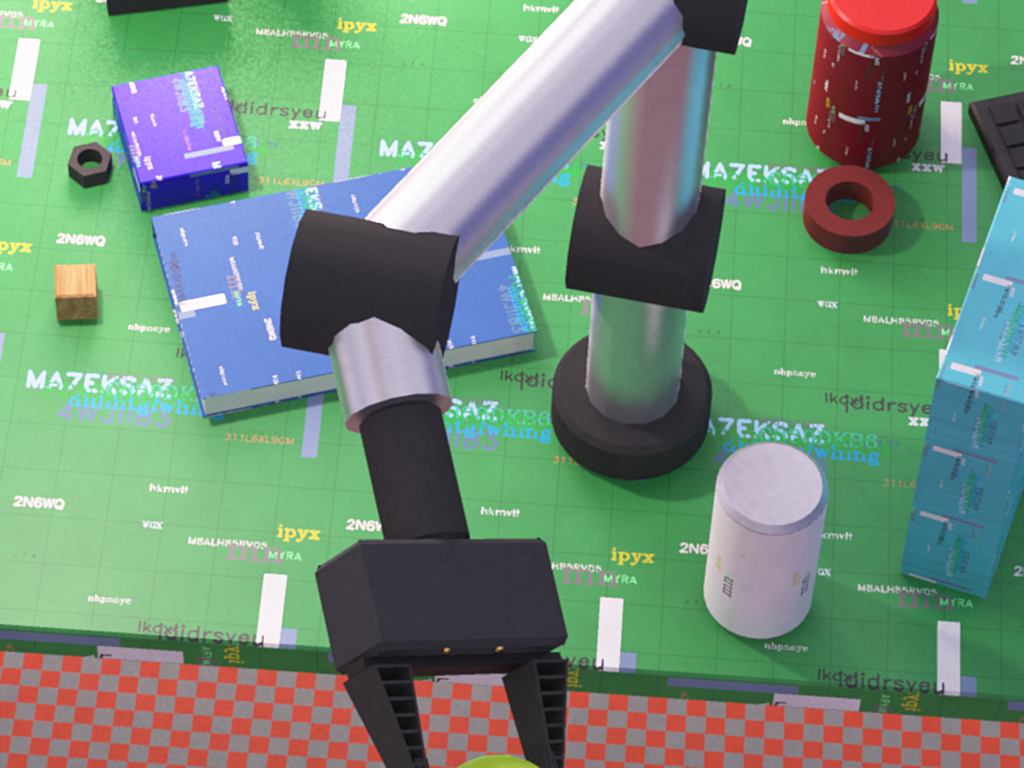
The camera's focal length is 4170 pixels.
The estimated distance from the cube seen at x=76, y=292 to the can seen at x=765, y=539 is forty-nine centimetres.
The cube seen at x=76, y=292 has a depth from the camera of two hundred sixty-three centimetres.
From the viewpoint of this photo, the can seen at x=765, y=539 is two hundred forty-four centimetres away.
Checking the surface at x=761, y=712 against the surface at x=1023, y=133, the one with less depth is the surface at x=1023, y=133.
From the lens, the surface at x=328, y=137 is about two hundred seventy-five centimetres away.
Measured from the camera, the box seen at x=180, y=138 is two hundred seventy centimetres away.
